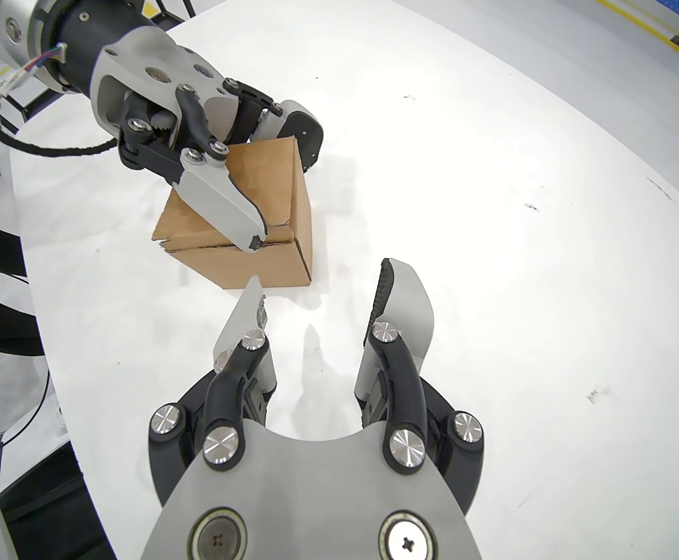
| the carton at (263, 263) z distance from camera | 7.0 in |
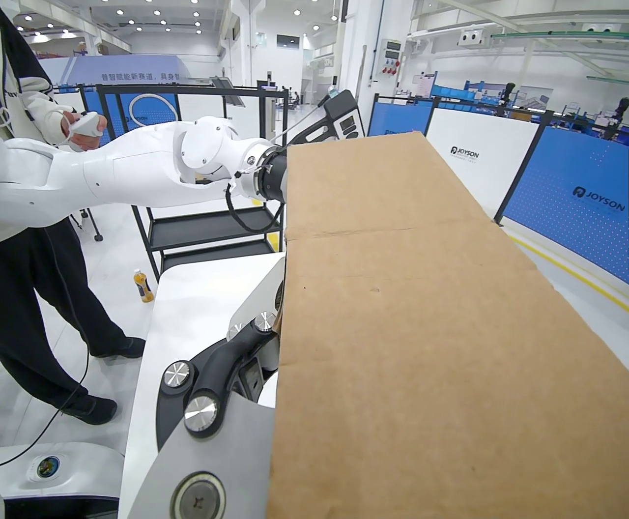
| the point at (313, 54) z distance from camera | 183.4 in |
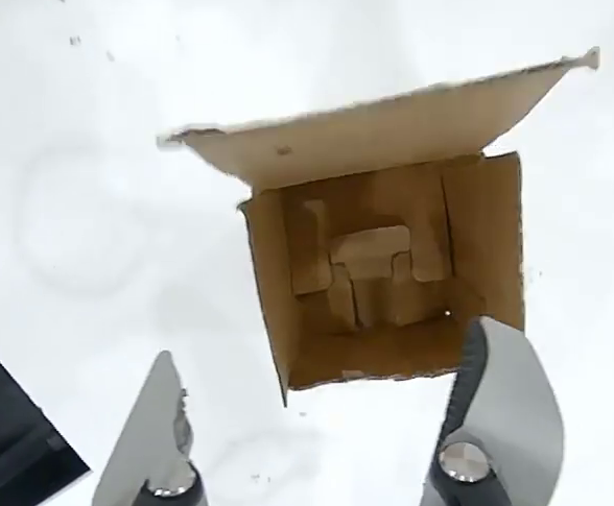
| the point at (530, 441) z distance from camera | 3.3 in |
